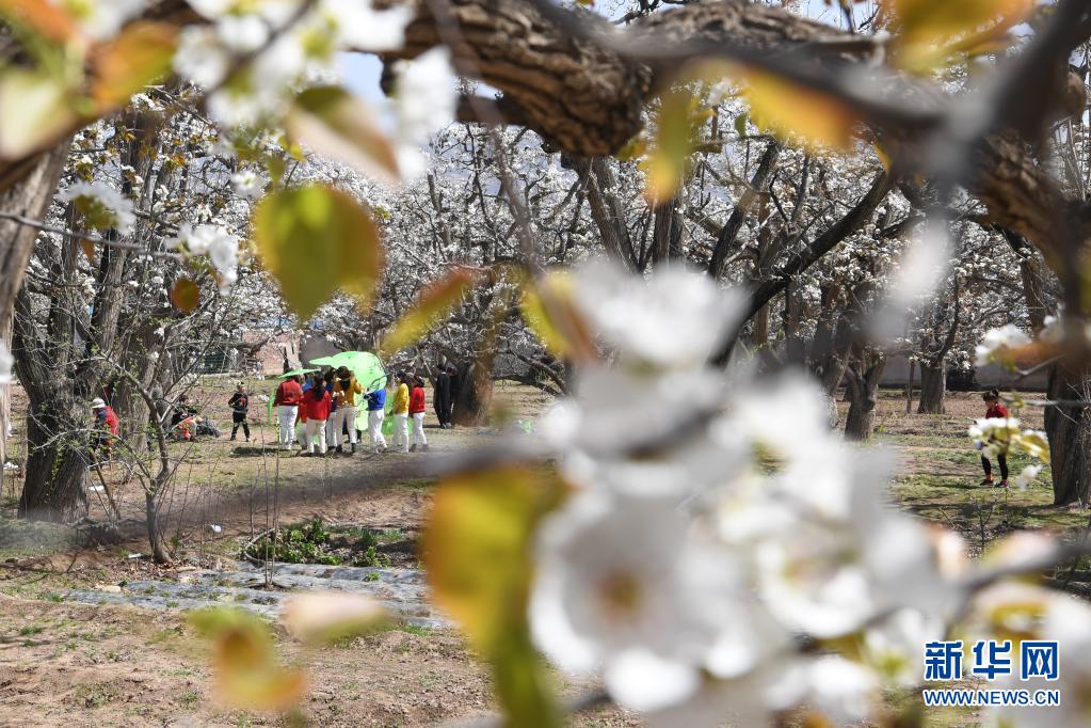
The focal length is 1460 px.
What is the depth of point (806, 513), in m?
0.339
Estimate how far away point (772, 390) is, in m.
0.339
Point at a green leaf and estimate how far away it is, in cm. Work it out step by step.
Location: (318, 246)
Opposite edges: (263, 199), (373, 291)
Apparent size = √((373 − 263)² + (291 − 199)²) = 143 px
Actual size ≈ 3.5 cm
Distance from the camera = focal length × actual size / apparent size = 1460 × 3.5 / 143 = 35.7 cm
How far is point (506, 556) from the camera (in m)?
0.338
